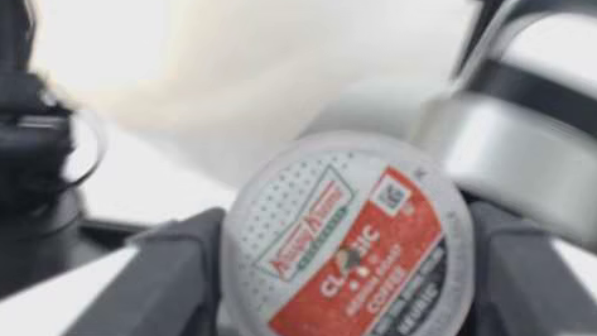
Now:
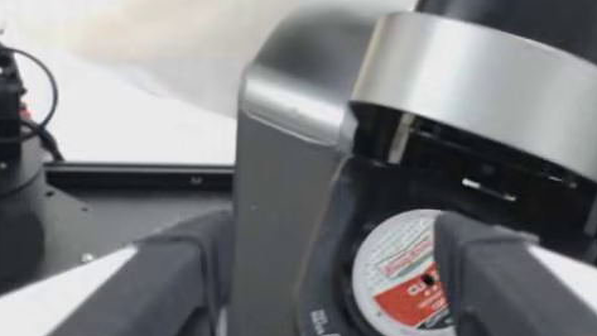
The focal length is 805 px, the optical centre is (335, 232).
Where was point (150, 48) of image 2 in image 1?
[184, 124]
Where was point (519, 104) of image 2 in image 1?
[534, 176]
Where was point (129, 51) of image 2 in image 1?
[164, 124]
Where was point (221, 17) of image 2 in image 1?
[254, 103]
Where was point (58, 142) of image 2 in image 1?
[90, 197]
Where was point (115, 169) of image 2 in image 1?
[141, 227]
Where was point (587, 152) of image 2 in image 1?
[585, 222]
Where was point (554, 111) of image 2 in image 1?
[561, 186]
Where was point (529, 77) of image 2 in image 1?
[544, 156]
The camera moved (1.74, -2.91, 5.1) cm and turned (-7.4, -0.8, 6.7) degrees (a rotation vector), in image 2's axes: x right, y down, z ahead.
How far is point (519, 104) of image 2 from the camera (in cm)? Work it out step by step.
Same point in image 1: (534, 176)
Lens distortion: small
With the camera's turn undone = (534, 176) rotated by (7.4, 0.8, -6.7) degrees = (536, 46)
Parallax in y = 46 - 104 = -58 px
Pixels from centre = 46 - 232 = -186 px
Depth = (focal length * move down - pixels from centre * move ahead) / parallax = (805 * (-2.91) - (-186) * 5.1) / (-58) = (-2342.55 - (-948.6)) / (-58) = -1393.95 / (-58) = 24.0 cm
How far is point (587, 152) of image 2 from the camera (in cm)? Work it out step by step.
Same point in image 1: (585, 222)
Lens distortion: small
With the camera's turn undone = (585, 222) rotated by (7.4, 0.8, -6.7) degrees = (591, 87)
Parallax in y = 87 - 152 = -65 px
Pixels from centre = 87 - 232 = -145 px
Depth = (focal length * move down - pixels from centre * move ahead) / parallax = (805 * (-2.91) - (-145) * 5.1) / (-65) = (-2342.55 - (-739.5)) / (-65) = -1603.05 / (-65) = 24.7 cm
